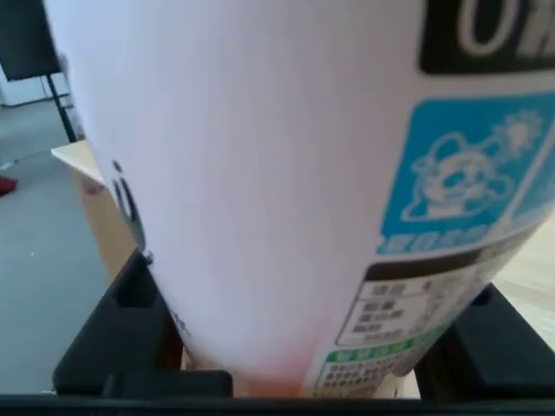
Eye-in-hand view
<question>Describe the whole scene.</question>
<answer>A large, mostly white container with a blue cartoon panda label and printed text fills most of the view, with black gripper parts on either side of it. Behind it are a pale wooden surface and a grey floor, with a dark object on a thin stand and a bit of something red off to the left.</answer>
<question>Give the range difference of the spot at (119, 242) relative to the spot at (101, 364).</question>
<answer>The spot at (119, 242) is 1121mm farther back.</answer>
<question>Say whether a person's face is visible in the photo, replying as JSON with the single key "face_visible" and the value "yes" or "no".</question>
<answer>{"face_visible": "no"}</answer>
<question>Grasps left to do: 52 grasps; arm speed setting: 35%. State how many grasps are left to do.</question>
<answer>52 grasps</answer>
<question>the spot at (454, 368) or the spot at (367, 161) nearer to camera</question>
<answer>The spot at (367, 161) is nearer.</answer>
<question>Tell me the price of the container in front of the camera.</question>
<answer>Can't tell from the photo.</answer>
